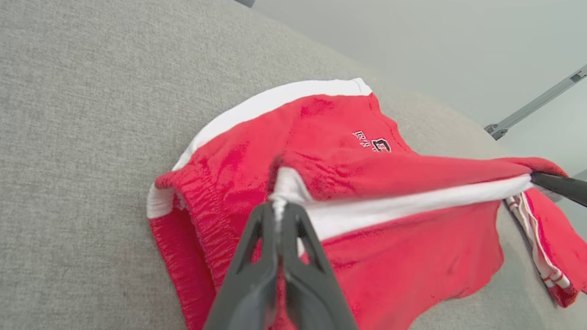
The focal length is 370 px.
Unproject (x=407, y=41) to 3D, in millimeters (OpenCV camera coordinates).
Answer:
(277, -298, 919)

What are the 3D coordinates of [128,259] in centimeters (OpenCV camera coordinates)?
(-7.9, 4.6, 17.5)

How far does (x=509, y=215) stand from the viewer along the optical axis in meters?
0.494

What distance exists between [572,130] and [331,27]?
99.7 cm

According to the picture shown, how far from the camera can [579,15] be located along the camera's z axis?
954 millimetres

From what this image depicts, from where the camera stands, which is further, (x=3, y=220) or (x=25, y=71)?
(x=25, y=71)

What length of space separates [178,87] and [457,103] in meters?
1.079

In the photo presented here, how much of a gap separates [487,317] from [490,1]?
79.2 cm

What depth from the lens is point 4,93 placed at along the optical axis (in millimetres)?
186

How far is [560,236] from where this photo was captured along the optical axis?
508 mm

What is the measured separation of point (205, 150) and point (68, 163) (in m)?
0.069

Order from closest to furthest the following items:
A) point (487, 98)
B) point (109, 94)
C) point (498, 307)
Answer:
1. point (109, 94)
2. point (498, 307)
3. point (487, 98)

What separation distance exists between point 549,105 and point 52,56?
1481 millimetres

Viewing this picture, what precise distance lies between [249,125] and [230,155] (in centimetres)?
4.1

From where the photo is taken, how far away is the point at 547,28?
96.9cm

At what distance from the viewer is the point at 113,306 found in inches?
6.36

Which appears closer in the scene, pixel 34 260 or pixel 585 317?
pixel 34 260

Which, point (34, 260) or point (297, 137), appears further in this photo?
point (297, 137)

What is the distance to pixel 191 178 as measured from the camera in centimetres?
18.5

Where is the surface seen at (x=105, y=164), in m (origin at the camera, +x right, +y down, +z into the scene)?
(-0.100, 0.000, 0.196)

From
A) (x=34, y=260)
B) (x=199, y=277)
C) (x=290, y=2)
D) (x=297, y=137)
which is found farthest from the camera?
(x=290, y=2)

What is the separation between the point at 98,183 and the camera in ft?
0.617

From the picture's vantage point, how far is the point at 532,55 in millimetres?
1043
